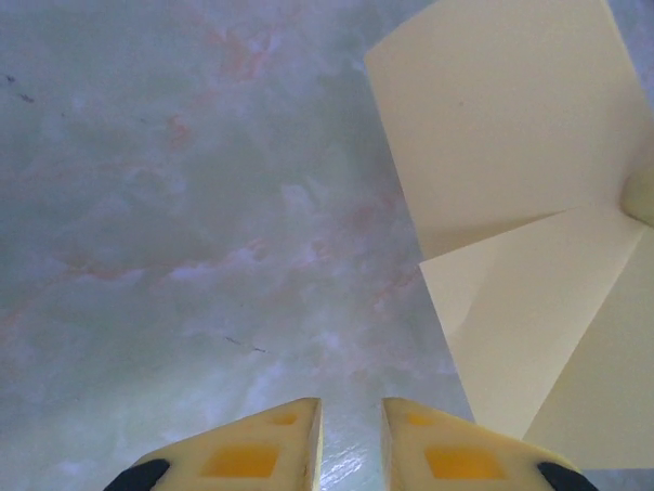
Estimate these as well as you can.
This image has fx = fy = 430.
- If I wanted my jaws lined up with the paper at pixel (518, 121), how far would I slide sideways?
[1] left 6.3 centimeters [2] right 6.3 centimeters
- [2]
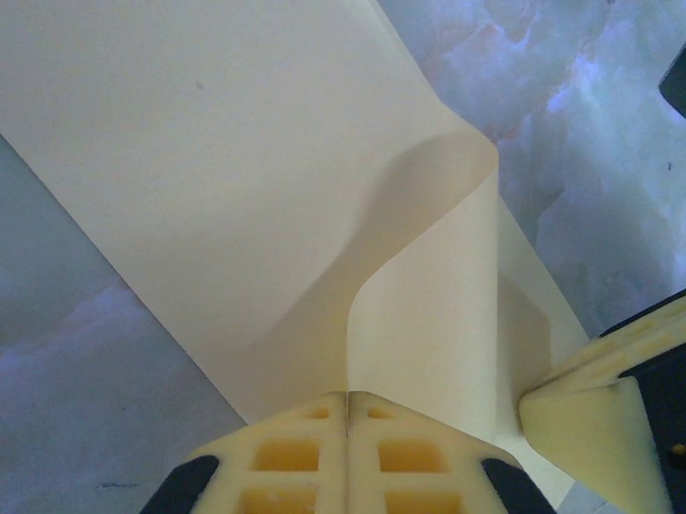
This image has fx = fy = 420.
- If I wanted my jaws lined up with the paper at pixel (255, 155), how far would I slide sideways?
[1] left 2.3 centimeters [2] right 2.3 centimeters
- [1]
